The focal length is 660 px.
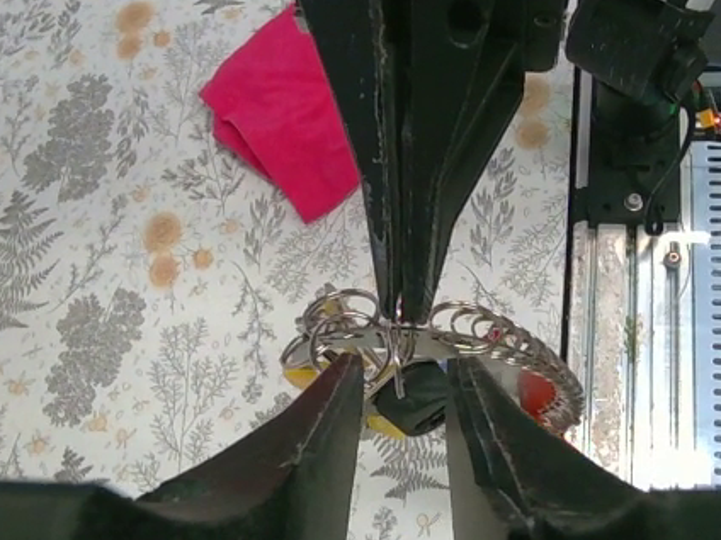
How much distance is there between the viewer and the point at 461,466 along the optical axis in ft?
0.356

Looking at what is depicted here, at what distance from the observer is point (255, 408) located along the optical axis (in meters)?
0.540

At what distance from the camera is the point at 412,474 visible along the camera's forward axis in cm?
48.4

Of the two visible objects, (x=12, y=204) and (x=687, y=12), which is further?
(x=12, y=204)

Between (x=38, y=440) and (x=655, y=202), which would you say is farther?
(x=38, y=440)

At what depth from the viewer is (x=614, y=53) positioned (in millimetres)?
425

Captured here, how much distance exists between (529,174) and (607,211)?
0.075 m

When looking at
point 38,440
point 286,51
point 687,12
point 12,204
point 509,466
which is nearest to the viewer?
point 509,466

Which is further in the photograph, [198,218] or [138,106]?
[138,106]

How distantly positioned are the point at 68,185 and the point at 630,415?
56.6 cm

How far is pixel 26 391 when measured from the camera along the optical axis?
60.8 centimetres

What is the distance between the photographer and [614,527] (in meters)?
0.039

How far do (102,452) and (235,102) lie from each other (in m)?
0.328

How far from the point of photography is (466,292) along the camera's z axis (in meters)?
0.524

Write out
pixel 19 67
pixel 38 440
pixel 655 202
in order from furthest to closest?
pixel 19 67
pixel 38 440
pixel 655 202

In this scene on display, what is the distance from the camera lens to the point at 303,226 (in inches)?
23.21

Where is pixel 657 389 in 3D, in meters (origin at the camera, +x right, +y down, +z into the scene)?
(0.213, 0.086, 0.456)

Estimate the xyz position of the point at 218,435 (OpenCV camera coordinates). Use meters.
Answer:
(-0.113, 0.134, 0.540)

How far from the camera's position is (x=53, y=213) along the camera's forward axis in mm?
677

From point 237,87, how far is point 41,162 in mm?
235

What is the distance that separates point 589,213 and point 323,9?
1.372ft

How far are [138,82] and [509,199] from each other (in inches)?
16.37

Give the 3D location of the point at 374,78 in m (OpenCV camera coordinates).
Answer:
(0.003, -0.041, 0.144)
